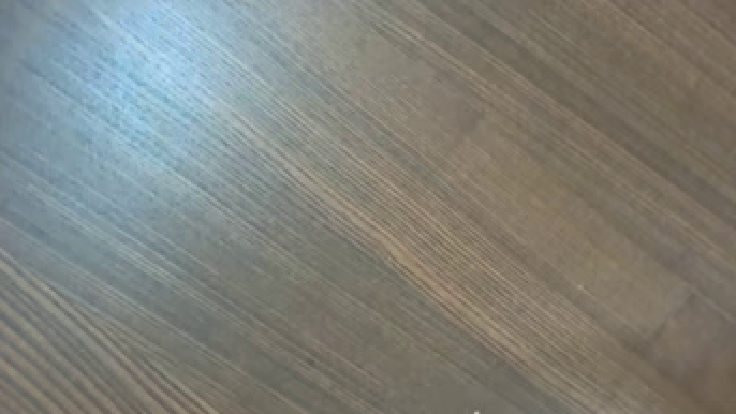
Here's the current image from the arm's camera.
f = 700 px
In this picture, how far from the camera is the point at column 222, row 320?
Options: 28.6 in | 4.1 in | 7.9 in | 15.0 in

15.0 in

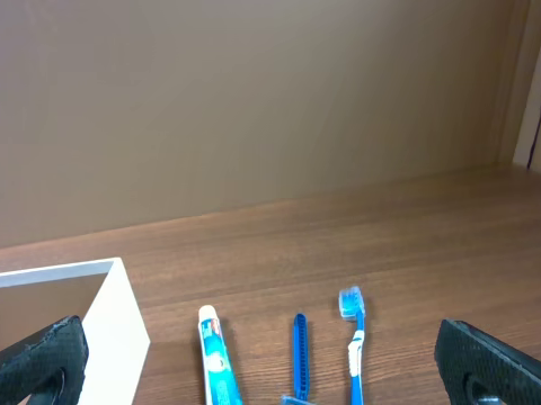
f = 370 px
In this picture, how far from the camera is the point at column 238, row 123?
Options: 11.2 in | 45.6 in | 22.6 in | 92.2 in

22.6 in

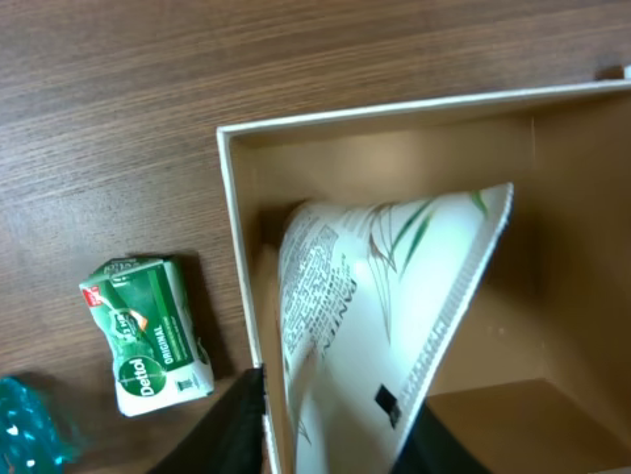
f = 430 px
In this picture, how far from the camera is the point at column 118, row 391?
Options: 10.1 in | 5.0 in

10.1 in

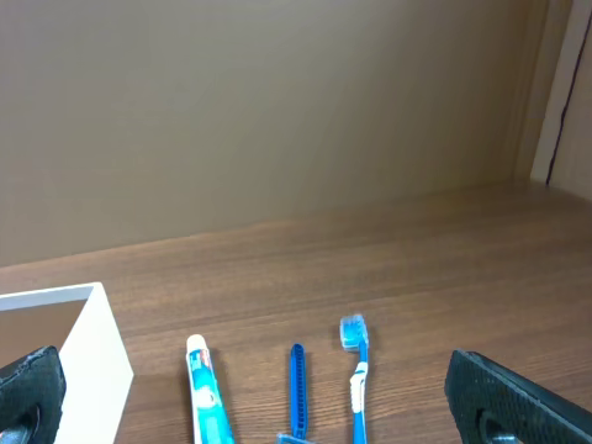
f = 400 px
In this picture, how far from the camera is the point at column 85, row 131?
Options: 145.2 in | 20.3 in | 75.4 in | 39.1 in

20.3 in

